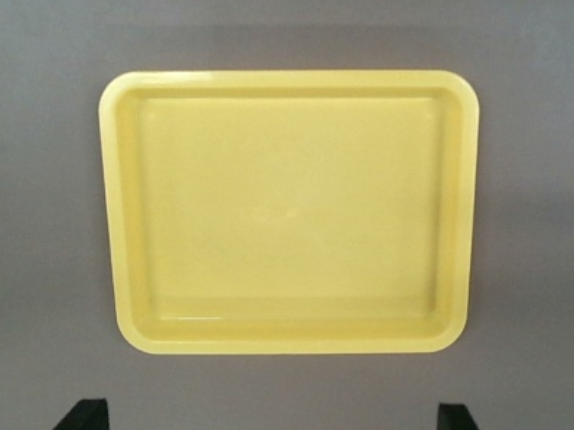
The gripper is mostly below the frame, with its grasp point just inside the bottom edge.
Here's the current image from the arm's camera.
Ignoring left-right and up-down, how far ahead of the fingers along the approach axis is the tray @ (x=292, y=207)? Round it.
38 cm

